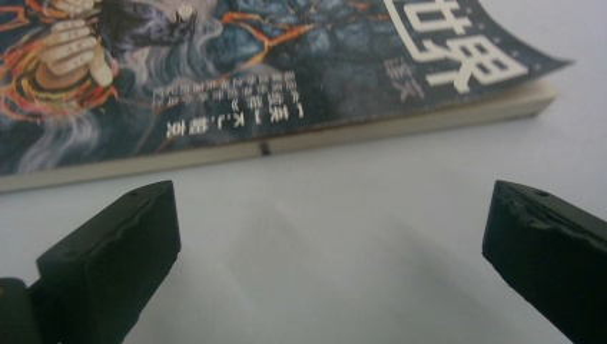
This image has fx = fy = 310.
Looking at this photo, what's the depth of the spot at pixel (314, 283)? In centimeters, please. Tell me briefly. Somewhere near 11.2 centimetres.
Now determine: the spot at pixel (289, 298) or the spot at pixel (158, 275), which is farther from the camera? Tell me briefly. The spot at pixel (289, 298) is further.
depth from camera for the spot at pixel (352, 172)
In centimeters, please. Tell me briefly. The depth is 13.2 centimetres.
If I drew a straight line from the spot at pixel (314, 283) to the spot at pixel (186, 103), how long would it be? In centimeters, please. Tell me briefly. Around 9.1 centimetres.
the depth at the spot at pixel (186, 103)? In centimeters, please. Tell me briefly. Roughly 13.4 centimetres from the viewpoint.
